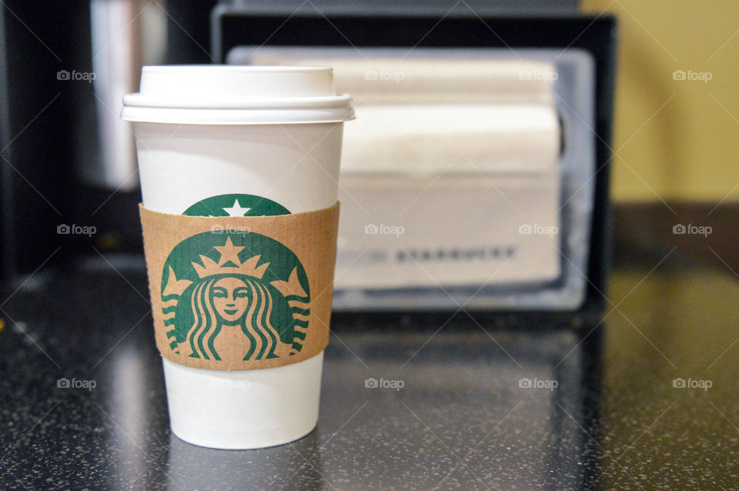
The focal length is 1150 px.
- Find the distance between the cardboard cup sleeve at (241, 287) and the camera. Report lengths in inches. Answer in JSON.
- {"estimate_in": 18.1}
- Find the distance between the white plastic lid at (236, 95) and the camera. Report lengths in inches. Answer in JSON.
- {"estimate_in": 17.6}
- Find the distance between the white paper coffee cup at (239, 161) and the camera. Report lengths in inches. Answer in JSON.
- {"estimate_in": 17.8}
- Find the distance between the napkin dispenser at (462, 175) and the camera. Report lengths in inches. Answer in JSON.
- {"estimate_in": 24.9}
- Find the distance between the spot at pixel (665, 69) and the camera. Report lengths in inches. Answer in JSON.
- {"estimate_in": 33.1}
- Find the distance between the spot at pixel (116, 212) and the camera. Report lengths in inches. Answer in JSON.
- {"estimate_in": 29.9}
